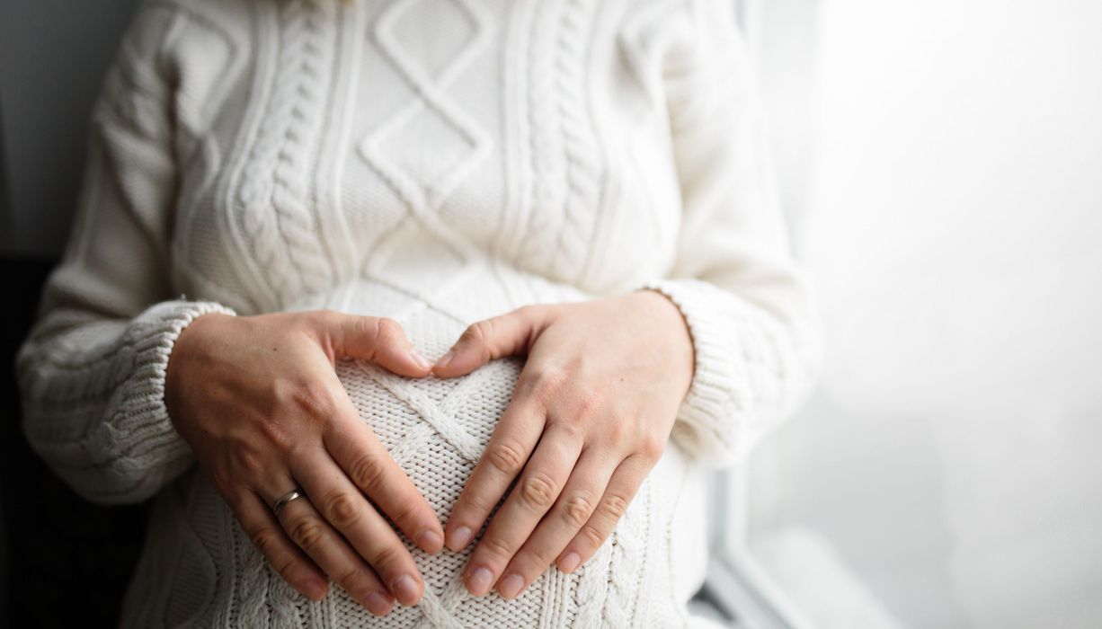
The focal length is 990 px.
What's the z-distance of pixel (981,225) from the camera?
21.1 inches.
Could you estimate how far pixel (459,505) is from the camera?
17.0 inches.
Report the depth value at the ribbed cuff at pixel (149,391).
18.7 inches.
Find the distance between pixel (400,362) and the camera.
18.2 inches.
Pixel (474,509) is how far from the camera?
16.9 inches.
